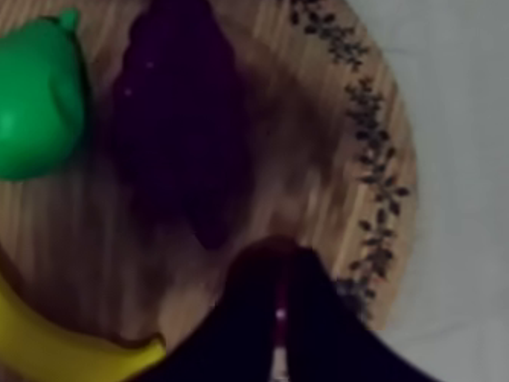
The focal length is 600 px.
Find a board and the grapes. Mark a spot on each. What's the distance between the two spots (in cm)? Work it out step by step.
Board: pixel (378, 148), depth ≈ 31.8 cm
Grapes: pixel (182, 102), depth ≈ 25.6 cm
Gap across the image ≈ 9.6 cm
Depth gap = 31.8 − 25.6 = 6.2 cm
Straight-line distance = √(gap across the image² + depth gap²) = √(9.6² + 6.2²) = 11.4 cm
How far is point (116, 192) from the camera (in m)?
0.289
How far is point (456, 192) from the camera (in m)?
0.340
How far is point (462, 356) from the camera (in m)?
0.345
